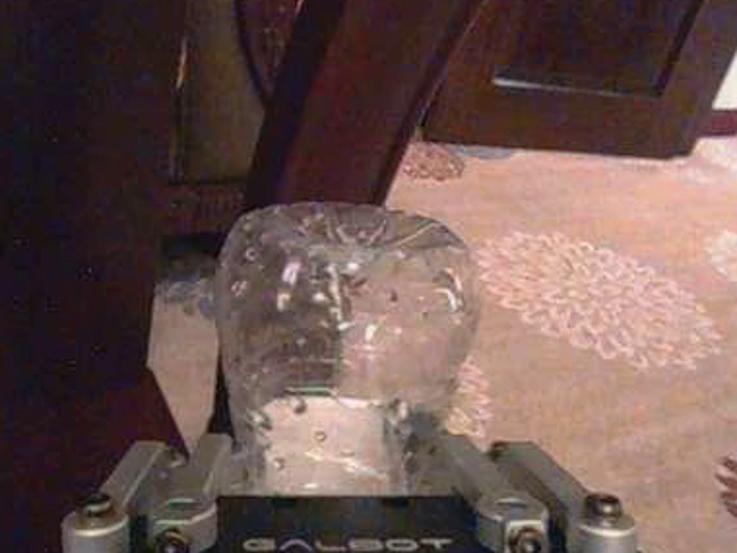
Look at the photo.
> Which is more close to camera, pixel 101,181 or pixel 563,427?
pixel 101,181
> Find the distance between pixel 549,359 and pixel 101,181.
74.9 centimeters
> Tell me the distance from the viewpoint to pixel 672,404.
117.6 centimeters
